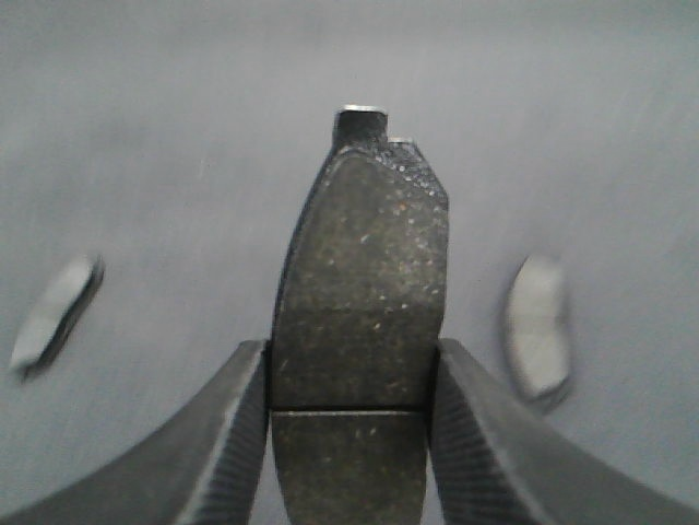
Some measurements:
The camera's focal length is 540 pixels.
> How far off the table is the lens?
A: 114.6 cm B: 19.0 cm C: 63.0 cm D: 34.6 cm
D
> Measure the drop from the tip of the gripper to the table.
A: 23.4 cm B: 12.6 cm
A
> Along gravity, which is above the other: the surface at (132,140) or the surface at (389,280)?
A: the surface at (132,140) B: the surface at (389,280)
B
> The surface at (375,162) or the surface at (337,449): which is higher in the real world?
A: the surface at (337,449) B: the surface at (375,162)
B
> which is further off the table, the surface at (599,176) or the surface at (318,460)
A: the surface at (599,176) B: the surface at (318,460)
B
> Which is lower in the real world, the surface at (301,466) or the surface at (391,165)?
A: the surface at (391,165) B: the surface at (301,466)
B
